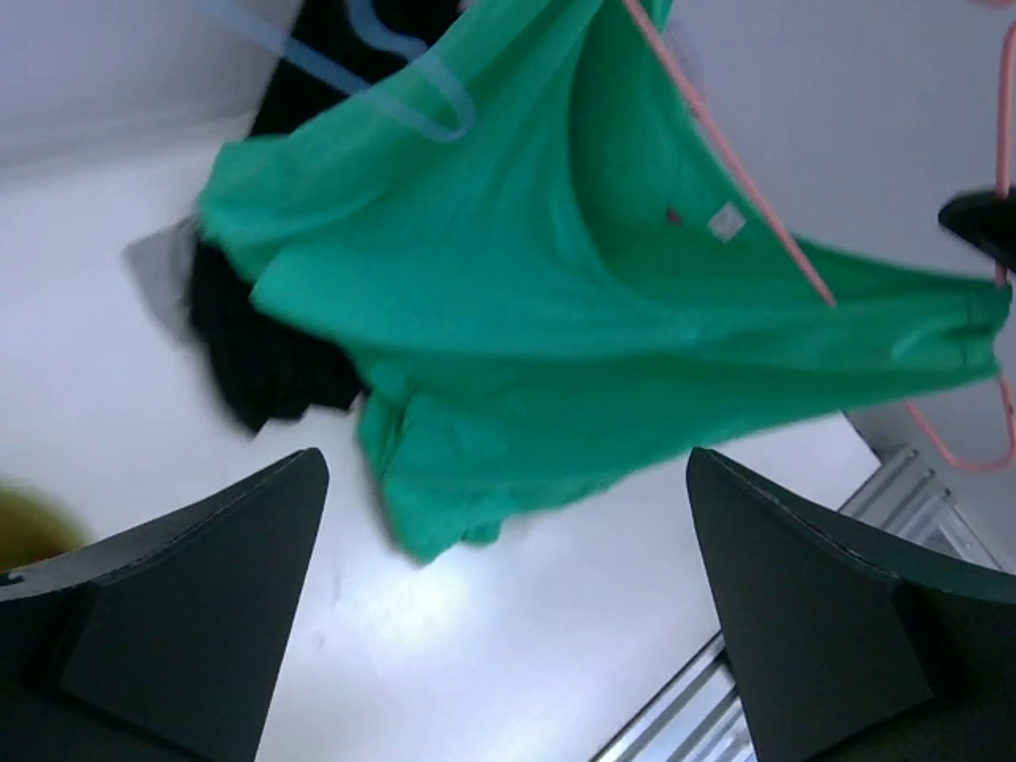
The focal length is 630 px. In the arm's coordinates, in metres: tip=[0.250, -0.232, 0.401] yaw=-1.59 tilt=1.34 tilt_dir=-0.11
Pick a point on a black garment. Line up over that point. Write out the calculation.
Black garment: at (273, 372)
Where the gripper would land: (347, 615)
Gap right in the image ≈ -0.082 m
Gap up in the image ≈ 0.181 m
Image right, in the arm's axes = (cos(yaw), sin(yaw)) = (cos(-1.59), sin(-1.59)) = (-0.019, -1.000)
Image up, in the arm's axes = (-sin(yaw), cos(yaw)) = (1.000, -0.019)
Move = gap right × image right + gap up × image up = -0.082 × (-0.019, -1.000) + 0.181 × (1.000, -0.019) = (0.183, 0.079) m
Goal = tip + move = (0.250, -0.232) + (0.183, 0.079) = (0.433, -0.153) m
Length of the move = √(0.183² + 0.079²) = 0.199 m
Already lined up (within 0.02 m)? 0.199 ≥ 0.02, so no
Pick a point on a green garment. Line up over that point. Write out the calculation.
Green garment: at (548, 337)
Where the gripper would land: (347, 615)
Gap right in the image ≈ 0.102 m
Gap up in the image ≈ 0.169 m
Image right, in the arm's axes = (cos(yaw), sin(yaw)) = (cos(-1.59), sin(-1.59)) = (-0.019, -1.000)
Image up, in the arm's axes = (-sin(yaw), cos(yaw)) = (1.000, -0.019)
Move = gap right × image right + gap up × image up = 0.102 × (-0.019, -1.000) + 0.169 × (1.000, -0.019) = (0.167, -0.105) m
Goal = tip + move = (0.250, -0.232) + (0.167, -0.105) = (0.417, -0.337) m
Length of the move = √(0.167² + (-0.105)²) = 0.197 m
Already lined up (within 0.02 m)? 0.197 ≥ 0.02, so no
